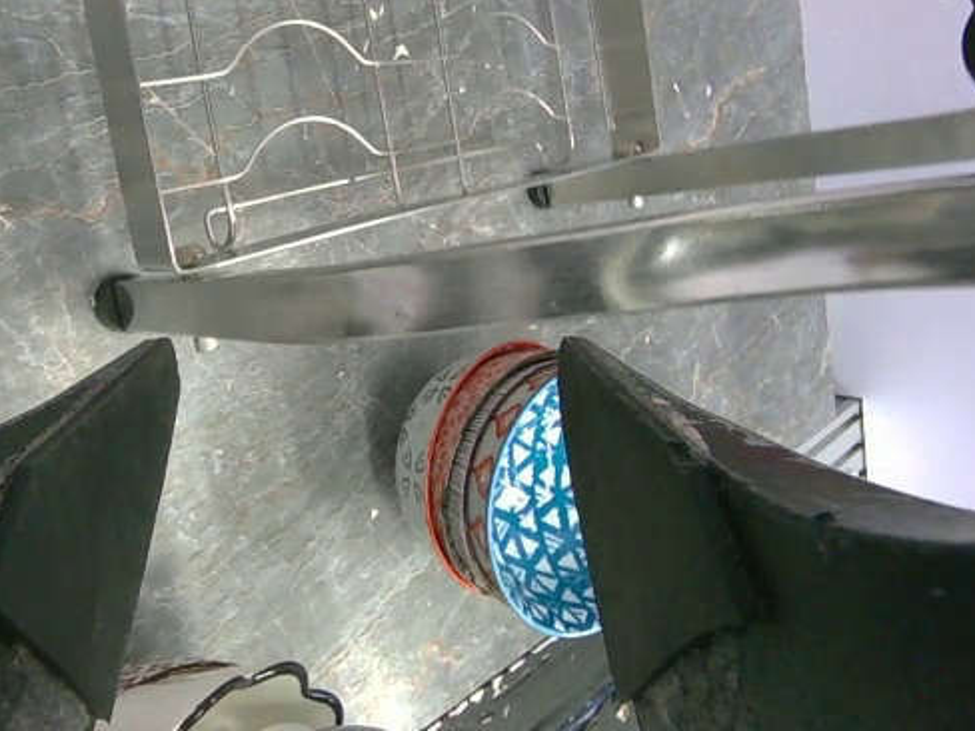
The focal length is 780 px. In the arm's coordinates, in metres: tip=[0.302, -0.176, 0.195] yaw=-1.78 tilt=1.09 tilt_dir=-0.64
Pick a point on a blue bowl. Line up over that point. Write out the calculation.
Blue bowl: pixel (534, 530)
Going straight down, the gripper lands at: (65, 328)
Error right in the picture ≈ 0.150 m
Error up in the picture ≈ -0.082 m
Picture right, in the arm's axes = (cos(yaw), sin(yaw)) = (cos(-1.78), sin(-1.78)) = (-0.208, -0.978)
Picture up, in the arm's axes = (-sin(yaw), cos(yaw)) = (0.978, -0.208)
Move = error right * picture right + error up * picture up = 0.150 * (-0.208, -0.978) + (-0.082) * (0.978, -0.208) = (-0.111, -0.130) m
Goal = tip + move = (0.302, -0.176) + (-0.111, -0.130) = (0.191, -0.306) m
Distance to move = sqrt((-0.111)^2 + (-0.130)^2) = 0.171 m
Lined up before moving (within 0.02 m)? 0.171 >= 0.02, so no
